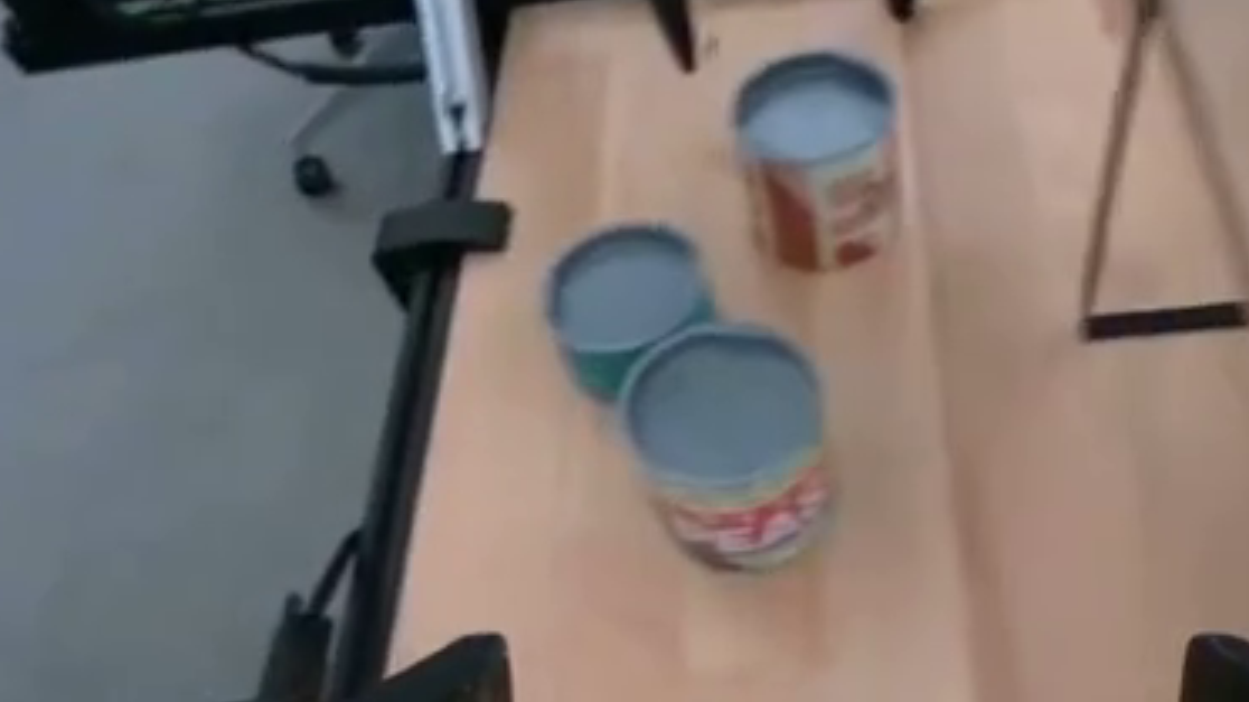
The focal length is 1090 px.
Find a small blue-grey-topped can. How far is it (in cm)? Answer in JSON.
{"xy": [629, 297], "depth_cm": 40.7}
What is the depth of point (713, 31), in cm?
53.2
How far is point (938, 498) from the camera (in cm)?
37.4
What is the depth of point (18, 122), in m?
2.033
